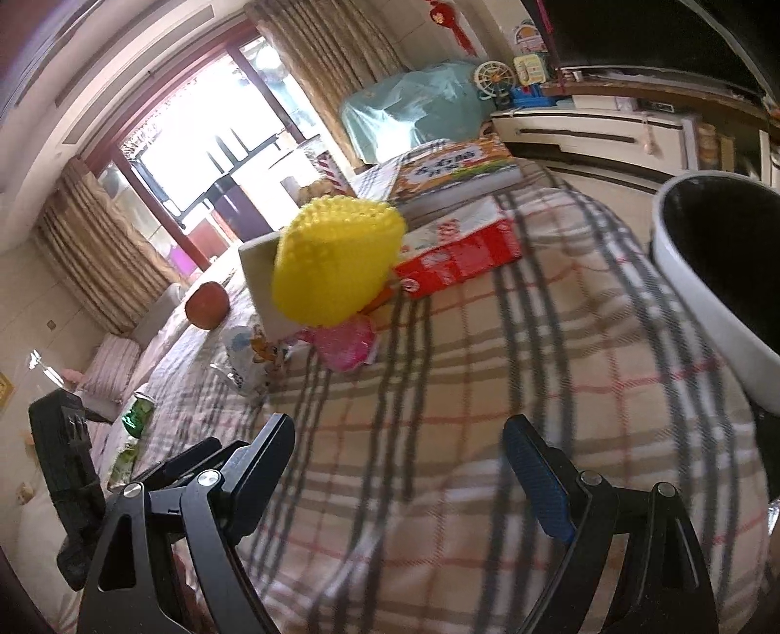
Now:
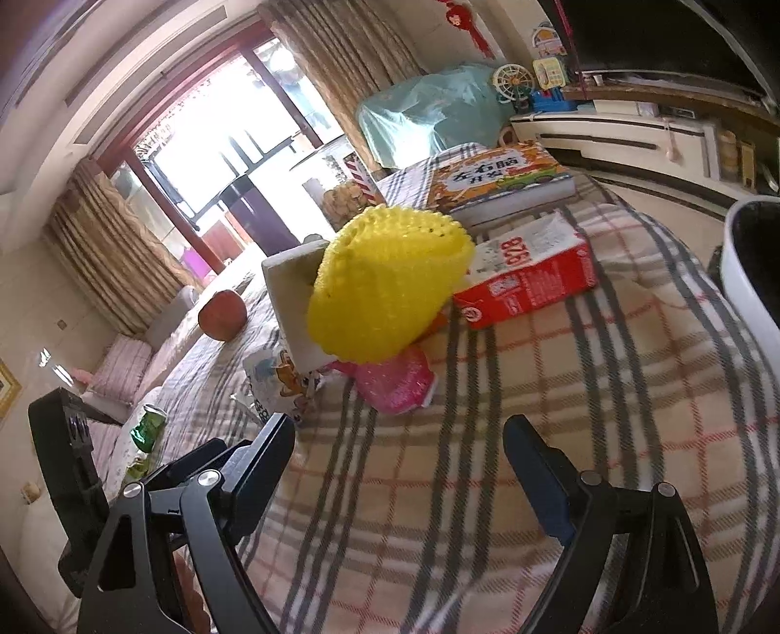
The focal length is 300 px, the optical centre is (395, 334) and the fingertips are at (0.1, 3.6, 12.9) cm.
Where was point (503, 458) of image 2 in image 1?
[429, 401]
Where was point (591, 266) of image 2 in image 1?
[515, 238]
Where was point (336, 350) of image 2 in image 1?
[294, 316]
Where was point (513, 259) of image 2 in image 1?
[445, 237]
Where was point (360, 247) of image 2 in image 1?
[309, 230]
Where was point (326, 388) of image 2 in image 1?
[293, 357]
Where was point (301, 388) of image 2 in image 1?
[271, 356]
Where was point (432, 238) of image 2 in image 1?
[370, 220]
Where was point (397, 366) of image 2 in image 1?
[347, 331]
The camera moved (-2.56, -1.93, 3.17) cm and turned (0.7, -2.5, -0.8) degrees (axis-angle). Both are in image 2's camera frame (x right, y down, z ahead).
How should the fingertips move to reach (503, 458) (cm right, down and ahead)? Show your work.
Match in image 1: (429, 401)
Lens distortion: too large to triangulate
Estimated depth ≈ 12.6 cm
Right of the camera ≈ 5.1 cm
Down from the camera ≈ 5.8 cm
Offset = (right, down, depth) - fingertips = (5.1, 5.8, 12.6) - (0.1, 3.6, 12.9) = (5.0, 2.2, -0.3) cm
Between the fingers? no
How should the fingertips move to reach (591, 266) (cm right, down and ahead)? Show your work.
Match in image 1: (515, 238)
Lens distortion: too large to triangulate
Estimated depth ≈ 14.0 cm
Right of the camera ≈ 11.1 cm
Down from the camera ≈ -3.9 cm
Offset = (right, down, depth) - fingertips = (11.1, -3.9, 14.0) - (0.1, 3.6, 12.9) = (11.0, -7.5, 1.1) cm
Between the fingers? no
